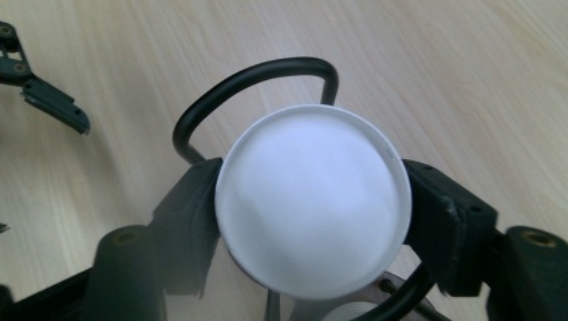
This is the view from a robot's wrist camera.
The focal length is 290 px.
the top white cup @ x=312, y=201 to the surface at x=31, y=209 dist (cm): 25.0
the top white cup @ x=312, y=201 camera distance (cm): 7.7
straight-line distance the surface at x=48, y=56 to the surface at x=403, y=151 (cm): 31.1
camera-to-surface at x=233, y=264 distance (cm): 21.0
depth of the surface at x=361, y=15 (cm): 25.5
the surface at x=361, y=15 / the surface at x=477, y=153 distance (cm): 15.1
